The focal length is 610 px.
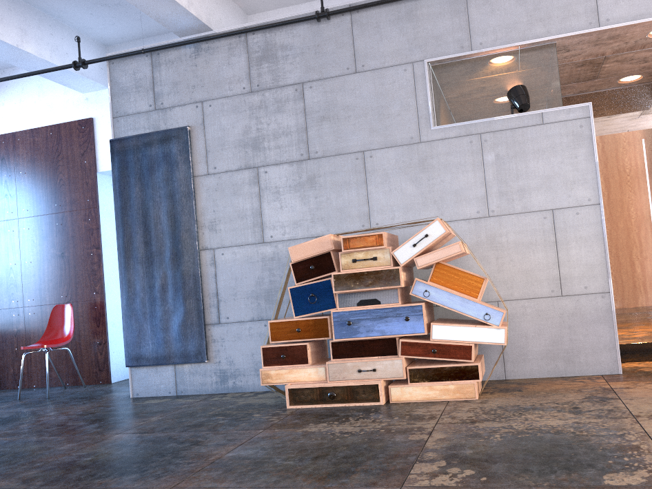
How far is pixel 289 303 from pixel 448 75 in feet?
7.94

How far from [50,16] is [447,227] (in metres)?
4.86

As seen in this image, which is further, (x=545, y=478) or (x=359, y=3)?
(x=359, y=3)

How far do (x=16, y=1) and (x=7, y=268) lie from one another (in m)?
3.22

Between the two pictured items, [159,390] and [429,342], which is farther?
[159,390]

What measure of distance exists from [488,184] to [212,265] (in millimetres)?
2590

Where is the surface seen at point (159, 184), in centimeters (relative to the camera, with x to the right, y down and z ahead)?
(-157, -56, 587)

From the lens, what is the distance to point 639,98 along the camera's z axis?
685 cm

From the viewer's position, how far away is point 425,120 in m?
5.16

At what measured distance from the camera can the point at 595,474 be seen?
244cm

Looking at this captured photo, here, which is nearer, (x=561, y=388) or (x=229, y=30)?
(x=561, y=388)

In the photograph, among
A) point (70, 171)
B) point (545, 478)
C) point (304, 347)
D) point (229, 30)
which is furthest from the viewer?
point (70, 171)

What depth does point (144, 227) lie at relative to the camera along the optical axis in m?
5.91

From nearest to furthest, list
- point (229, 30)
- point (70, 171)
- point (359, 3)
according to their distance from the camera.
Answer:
1. point (359, 3)
2. point (229, 30)
3. point (70, 171)

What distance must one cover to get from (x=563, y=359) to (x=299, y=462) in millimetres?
2609

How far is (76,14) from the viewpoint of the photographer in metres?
6.58

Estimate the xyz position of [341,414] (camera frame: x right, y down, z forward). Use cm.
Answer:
(11, 116, 416)

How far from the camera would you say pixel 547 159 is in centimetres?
484

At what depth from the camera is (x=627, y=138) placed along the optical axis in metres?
9.14

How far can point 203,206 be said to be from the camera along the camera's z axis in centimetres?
577

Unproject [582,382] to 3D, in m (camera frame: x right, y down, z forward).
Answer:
(1.90, 1.02, 4.41)

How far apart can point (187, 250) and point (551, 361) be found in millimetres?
3349

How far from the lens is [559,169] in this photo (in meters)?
4.81
